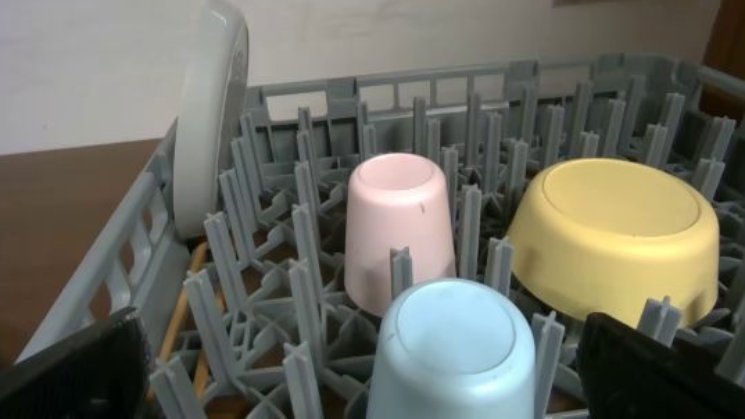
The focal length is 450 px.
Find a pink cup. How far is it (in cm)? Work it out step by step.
Position in the image: (397, 201)
Opposite edges: (347, 234), (451, 234)
Size in the image = 451 - 347 = 104 px
Physical size ≈ 6.3 cm
Distance = focal length × physical size / size in the image = 450 × 6.3 / 104 = 27.3 cm
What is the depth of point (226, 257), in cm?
29.1
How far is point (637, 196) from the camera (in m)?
0.259
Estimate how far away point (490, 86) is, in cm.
50.6
